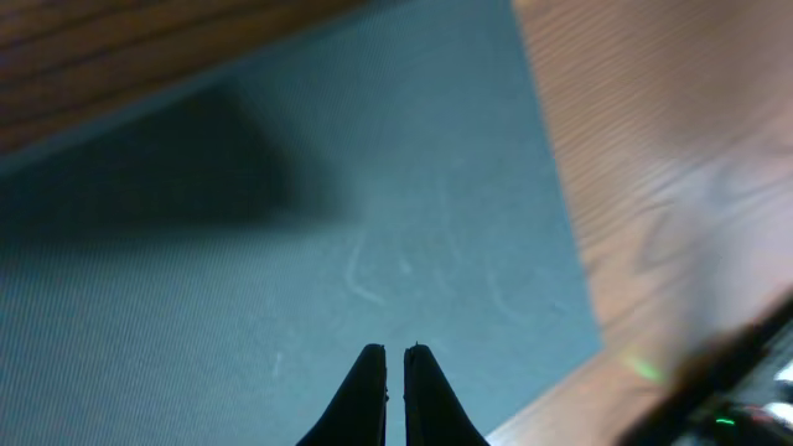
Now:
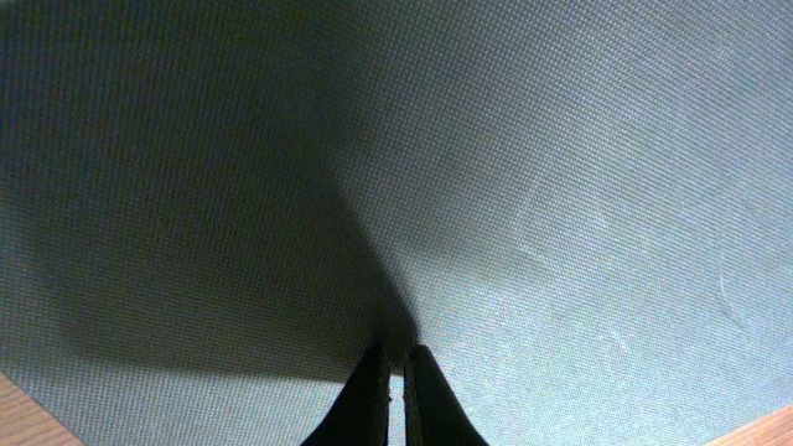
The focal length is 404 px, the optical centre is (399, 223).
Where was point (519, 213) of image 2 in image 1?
[352, 266]
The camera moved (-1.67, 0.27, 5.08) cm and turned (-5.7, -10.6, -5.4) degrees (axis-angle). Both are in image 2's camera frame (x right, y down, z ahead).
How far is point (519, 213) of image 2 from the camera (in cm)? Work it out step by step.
Match in image 1: (352, 266)
Lens distortion: small
With the camera's turn undone = (352, 266) rotated by (5.7, 10.6, 5.4) degrees = (425, 224)
Shift in x = 425 - 519 = -94 px
Pixels from centre = 425 - 399 = 26 px
Depth = (focal length * move right - pixels from centre * move ahead) / shift = (404 * (-1.67) - 26 * 5.08) / (-94) = (-674.68 - 132.08) / (-94) = -806.76 / (-94) = 8.6 cm
